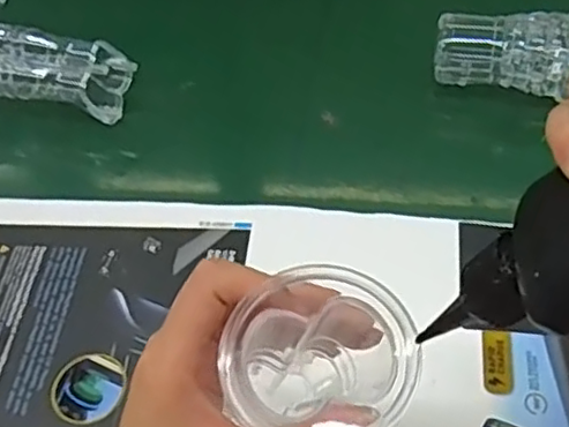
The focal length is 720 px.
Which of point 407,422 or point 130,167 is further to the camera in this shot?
point 130,167

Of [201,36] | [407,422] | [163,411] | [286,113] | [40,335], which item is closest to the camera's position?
[163,411]

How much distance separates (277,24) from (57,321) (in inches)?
20.16

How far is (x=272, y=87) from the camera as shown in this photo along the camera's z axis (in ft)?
3.028

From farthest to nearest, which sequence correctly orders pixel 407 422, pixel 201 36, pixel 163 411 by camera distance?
1. pixel 201 36
2. pixel 407 422
3. pixel 163 411

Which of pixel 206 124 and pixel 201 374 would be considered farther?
pixel 206 124

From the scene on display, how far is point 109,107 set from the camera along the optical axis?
1.878 ft

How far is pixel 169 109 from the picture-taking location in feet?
2.952

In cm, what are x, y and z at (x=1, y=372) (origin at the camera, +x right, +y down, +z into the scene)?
(-16.8, 9.5, 45.1)

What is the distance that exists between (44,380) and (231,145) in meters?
0.551

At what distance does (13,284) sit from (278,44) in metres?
0.500

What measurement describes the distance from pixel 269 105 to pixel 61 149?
25.8 cm

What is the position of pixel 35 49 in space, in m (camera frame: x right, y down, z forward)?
(-0.187, -0.124, 0.569)

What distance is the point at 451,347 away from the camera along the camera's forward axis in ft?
1.400

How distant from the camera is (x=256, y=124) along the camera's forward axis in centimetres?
95.1

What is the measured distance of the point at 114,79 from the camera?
1.877 feet

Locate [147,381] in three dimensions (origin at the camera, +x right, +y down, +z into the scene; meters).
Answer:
(-0.050, 0.061, 0.269)

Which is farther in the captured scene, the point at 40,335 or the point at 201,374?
the point at 40,335

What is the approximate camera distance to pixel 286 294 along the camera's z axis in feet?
0.902

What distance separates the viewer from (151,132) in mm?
906

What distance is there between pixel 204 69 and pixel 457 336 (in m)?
0.557

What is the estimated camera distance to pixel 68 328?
0.467m

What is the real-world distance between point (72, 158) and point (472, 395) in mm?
596
